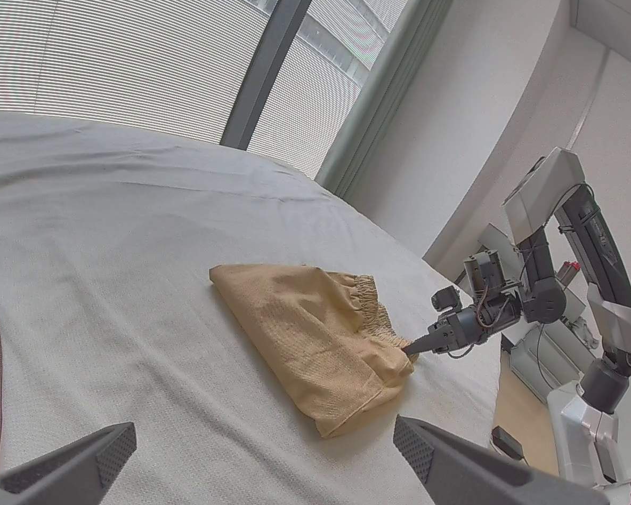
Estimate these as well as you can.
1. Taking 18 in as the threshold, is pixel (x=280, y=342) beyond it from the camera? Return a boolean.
False
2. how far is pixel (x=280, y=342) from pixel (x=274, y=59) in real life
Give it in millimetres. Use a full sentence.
Measured point to point, pixel (x=274, y=59) and pixel (x=280, y=342) are 1480 mm apart.
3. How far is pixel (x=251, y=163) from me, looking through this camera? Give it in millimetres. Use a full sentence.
The range from the camera to pixel (x=251, y=163) is 1183 mm.
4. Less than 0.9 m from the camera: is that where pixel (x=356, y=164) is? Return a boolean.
False
